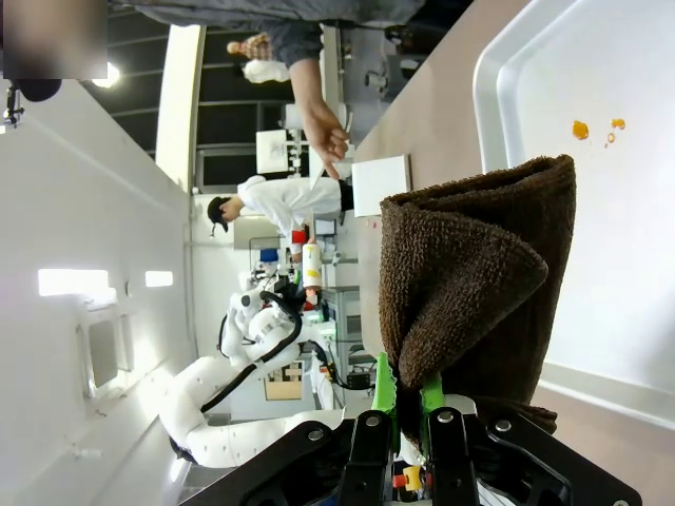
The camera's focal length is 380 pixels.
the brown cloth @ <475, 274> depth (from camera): 0.1m
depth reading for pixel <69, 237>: 2.2m
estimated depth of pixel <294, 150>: 4.9m
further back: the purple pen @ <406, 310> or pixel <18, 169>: purple pen not found
